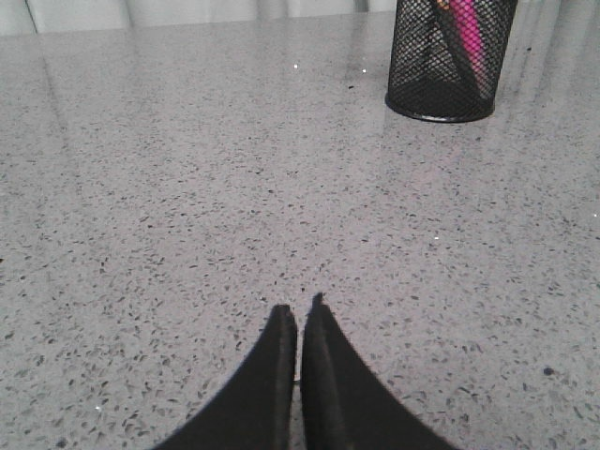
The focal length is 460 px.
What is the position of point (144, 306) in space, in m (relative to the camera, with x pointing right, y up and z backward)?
(-0.061, -0.039, -0.183)

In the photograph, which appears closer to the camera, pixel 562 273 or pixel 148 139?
pixel 562 273

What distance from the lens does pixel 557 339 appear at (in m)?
0.168

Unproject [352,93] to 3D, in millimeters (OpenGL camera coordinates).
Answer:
(42, 92, -376)

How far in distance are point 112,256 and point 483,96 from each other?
263 mm

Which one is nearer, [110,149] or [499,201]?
[499,201]

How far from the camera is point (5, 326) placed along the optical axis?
0.175 meters

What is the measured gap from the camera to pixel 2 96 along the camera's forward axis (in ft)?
1.223

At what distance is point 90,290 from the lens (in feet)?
0.624

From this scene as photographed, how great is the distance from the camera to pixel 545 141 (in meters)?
0.304

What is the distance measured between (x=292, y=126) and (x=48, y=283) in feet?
0.610

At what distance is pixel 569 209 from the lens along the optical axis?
0.783ft

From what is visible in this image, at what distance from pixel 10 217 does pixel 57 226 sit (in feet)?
0.090

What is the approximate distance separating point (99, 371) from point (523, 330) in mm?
151

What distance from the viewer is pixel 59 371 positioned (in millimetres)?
158

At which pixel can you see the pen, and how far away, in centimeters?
[469, 42], 30.3 centimeters

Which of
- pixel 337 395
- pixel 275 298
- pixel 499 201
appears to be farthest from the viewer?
pixel 499 201

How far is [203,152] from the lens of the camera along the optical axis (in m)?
0.292
